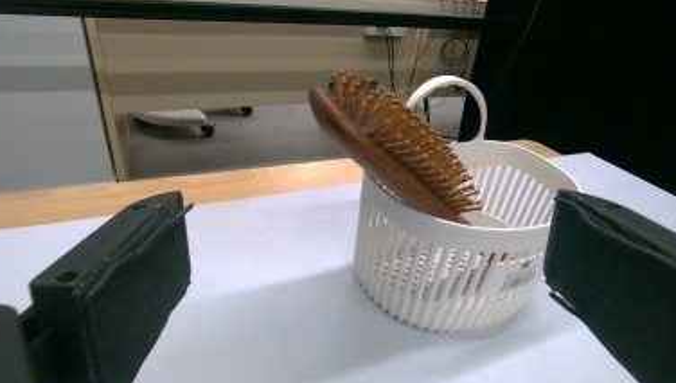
Is the surface at <497, 337> or the surface at <166, 36> the nearer one? the surface at <497, 337>
Looking at this photo, is the surface at <400, 20> or the surface at <594, 351> farther from where the picture was taken? the surface at <400, 20>
Which object has the greater depth, the surface at <133, 24> or the surface at <250, 81>? the surface at <250, 81>
Tell me how far into the scene the surface at <355, 89> sits, measured from the camera. Report lengths in centimetres. Roughly is fine. approximately 22cm
